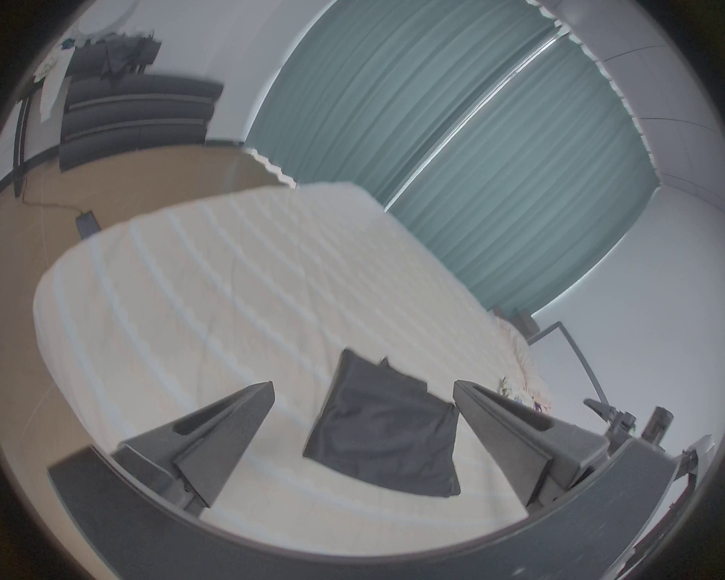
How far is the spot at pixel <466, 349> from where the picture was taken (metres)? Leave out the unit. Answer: 0.702
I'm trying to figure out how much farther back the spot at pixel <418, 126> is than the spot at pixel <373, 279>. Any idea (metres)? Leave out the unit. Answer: 0.590
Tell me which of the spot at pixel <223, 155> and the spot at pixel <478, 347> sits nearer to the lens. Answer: spot at pixel <478, 347>
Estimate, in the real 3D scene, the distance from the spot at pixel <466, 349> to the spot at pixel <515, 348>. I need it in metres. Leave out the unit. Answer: 0.860
